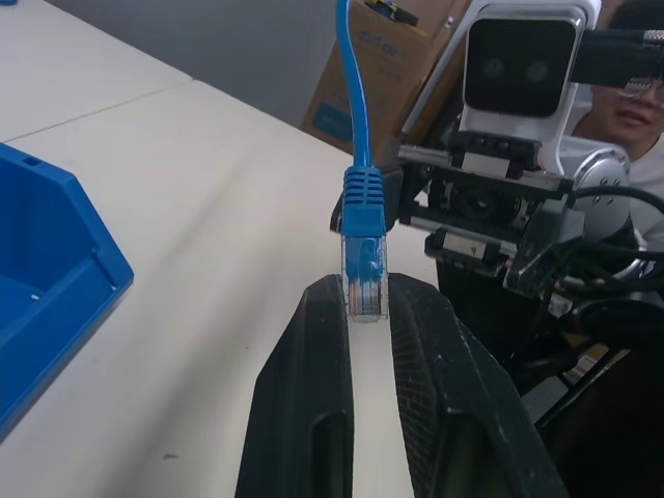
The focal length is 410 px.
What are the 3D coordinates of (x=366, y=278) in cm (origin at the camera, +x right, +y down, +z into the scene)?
(0.8, 0.7, 9.8)

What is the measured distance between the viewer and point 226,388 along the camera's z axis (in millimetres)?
235

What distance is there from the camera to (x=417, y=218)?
0.207 meters

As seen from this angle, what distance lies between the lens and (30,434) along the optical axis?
0.576ft

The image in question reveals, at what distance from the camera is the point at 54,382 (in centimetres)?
19.5

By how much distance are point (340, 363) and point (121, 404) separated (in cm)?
18.2

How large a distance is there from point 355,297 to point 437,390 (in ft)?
0.130

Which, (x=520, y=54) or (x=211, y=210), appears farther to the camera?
(x=211, y=210)

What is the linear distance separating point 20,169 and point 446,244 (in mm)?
207

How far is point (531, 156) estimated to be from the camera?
0.174 m

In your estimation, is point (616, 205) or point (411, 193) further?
point (616, 205)

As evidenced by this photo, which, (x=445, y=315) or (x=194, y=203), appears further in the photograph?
(x=194, y=203)

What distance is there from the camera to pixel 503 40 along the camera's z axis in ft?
0.534

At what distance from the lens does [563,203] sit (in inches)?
6.80

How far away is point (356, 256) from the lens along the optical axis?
0.324 ft

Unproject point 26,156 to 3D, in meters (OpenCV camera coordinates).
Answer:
(-0.149, -0.046, 0.197)

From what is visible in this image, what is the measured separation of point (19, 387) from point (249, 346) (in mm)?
128
